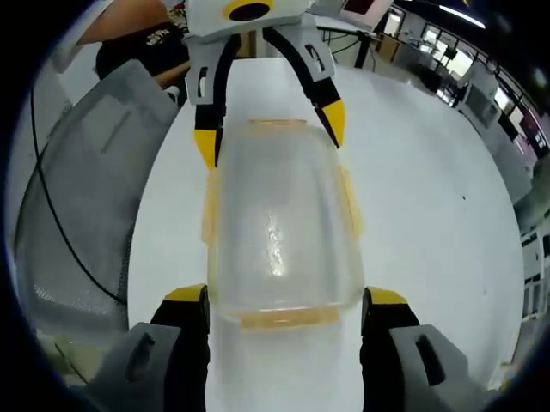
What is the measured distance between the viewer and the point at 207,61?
10.3 centimetres

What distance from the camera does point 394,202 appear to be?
0.220 m

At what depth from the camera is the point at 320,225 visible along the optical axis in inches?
6.54

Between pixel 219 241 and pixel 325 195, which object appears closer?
pixel 219 241

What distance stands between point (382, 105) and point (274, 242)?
41.3 cm

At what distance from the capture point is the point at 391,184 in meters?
0.234

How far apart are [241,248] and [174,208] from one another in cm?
11.7

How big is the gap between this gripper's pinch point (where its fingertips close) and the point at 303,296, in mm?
18

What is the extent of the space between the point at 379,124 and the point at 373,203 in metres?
0.195

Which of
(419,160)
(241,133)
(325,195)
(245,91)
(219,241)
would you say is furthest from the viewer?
(245,91)

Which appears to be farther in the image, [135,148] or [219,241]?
[135,148]

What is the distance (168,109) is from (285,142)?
276mm

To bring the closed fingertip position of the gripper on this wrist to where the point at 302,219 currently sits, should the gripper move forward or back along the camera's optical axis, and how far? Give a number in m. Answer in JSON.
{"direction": "forward", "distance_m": 0.042}

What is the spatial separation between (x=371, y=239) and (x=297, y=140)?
5.84 inches

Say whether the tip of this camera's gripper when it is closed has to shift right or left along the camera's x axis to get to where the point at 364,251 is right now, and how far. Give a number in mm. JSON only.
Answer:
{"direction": "right", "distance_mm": 85}

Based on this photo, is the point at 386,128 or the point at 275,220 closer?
the point at 275,220

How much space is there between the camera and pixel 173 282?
0.541 feet

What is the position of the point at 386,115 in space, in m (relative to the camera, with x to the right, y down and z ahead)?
(0.231, -0.207, 0.315)

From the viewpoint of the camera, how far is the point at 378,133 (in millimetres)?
282

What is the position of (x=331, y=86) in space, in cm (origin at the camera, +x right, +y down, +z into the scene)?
(4.2, -10.5, 12.5)

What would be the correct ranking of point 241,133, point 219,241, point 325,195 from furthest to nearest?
point 241,133 > point 325,195 > point 219,241

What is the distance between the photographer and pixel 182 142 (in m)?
0.251

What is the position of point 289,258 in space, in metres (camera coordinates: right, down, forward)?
(0.006, 0.043, 0.152)

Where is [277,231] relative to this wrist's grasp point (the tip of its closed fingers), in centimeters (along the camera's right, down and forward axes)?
(-1.6, -3.5, 3.7)

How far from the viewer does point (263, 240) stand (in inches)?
6.33

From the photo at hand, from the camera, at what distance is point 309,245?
0.515 ft

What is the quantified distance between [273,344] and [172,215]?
190 millimetres
